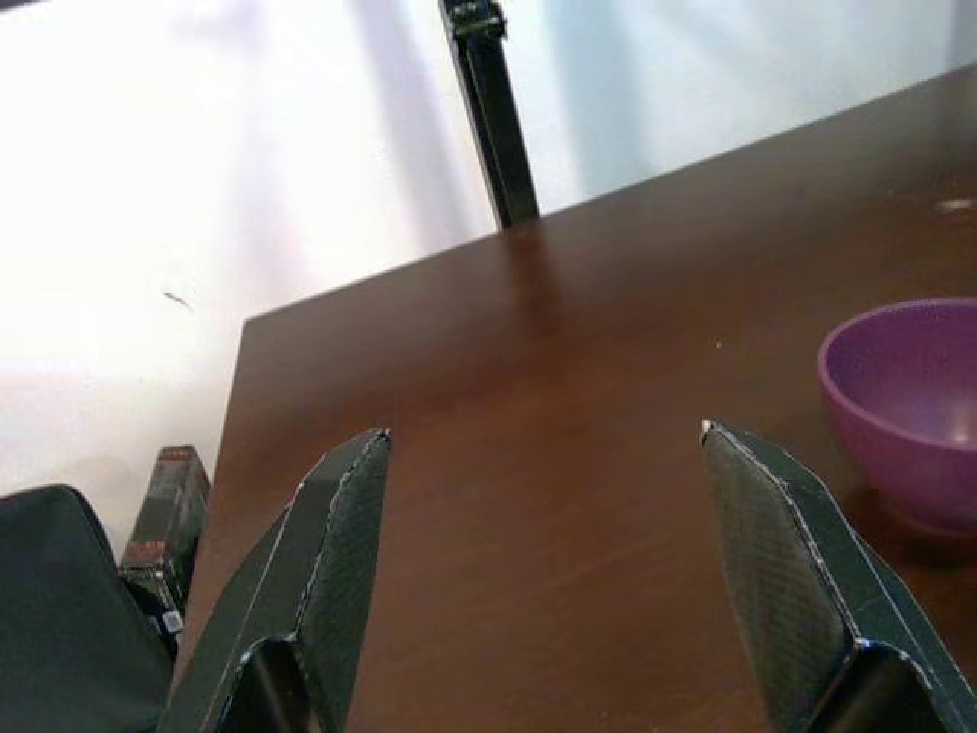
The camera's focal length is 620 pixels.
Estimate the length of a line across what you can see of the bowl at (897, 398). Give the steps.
Physical span ≈ 9.3 cm
Opposite edges: (897, 304), (897, 513)
Apparent span = 513 - 304 = 209 px
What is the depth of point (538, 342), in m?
0.463
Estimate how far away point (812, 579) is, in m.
0.073
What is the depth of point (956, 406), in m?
0.272
